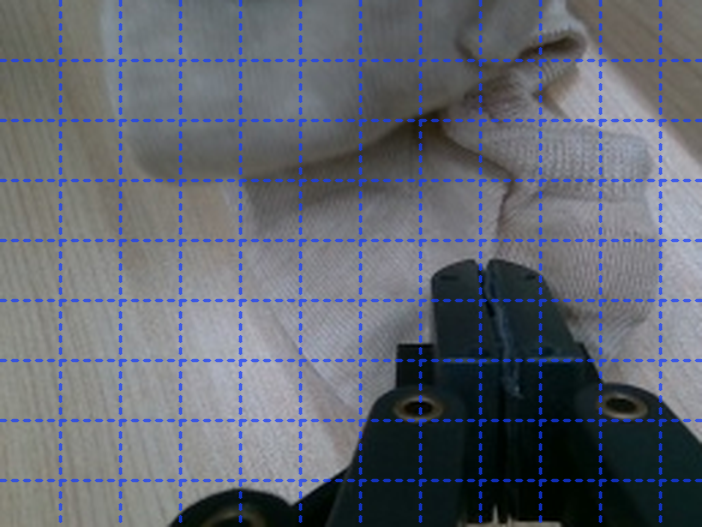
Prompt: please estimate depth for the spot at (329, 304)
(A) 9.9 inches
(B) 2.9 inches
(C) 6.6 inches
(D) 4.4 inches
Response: (D) 4.4 inches

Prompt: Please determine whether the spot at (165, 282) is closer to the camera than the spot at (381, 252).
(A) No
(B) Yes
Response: (A) No

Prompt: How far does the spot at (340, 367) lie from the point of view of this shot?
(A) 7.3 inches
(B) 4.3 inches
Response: (B) 4.3 inches

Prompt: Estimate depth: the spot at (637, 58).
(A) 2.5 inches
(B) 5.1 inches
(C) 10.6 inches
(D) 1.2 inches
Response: (B) 5.1 inches

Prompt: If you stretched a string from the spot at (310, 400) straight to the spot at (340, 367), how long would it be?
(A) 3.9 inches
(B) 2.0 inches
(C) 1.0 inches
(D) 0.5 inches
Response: (D) 0.5 inches

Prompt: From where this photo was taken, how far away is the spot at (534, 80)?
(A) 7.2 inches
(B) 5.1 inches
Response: (B) 5.1 inches

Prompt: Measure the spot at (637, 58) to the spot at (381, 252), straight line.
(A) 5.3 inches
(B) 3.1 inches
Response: (B) 3.1 inches

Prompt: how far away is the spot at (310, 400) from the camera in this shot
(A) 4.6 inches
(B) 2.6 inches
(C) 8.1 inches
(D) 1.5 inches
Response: (A) 4.6 inches

